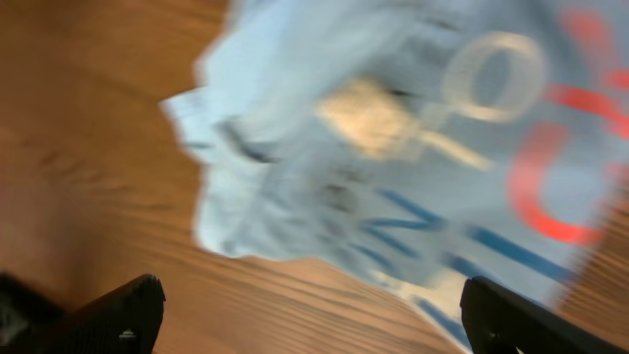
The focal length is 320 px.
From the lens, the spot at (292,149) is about 225 millimetres away.
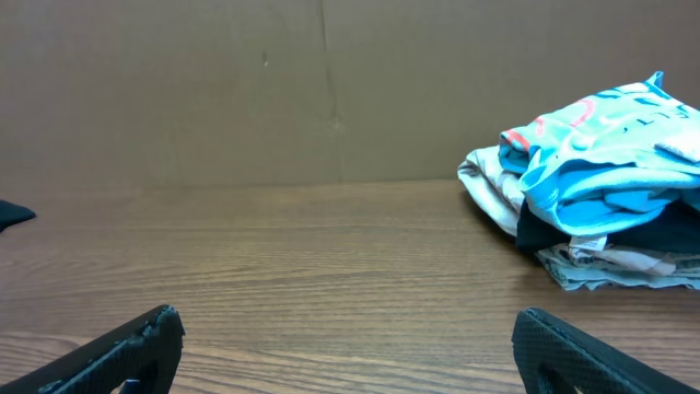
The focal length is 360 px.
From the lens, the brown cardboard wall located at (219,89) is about 593 millimetres away.
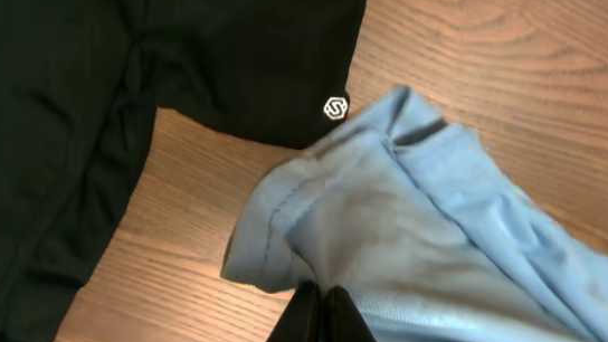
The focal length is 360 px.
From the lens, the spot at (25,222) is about 306 millimetres away.
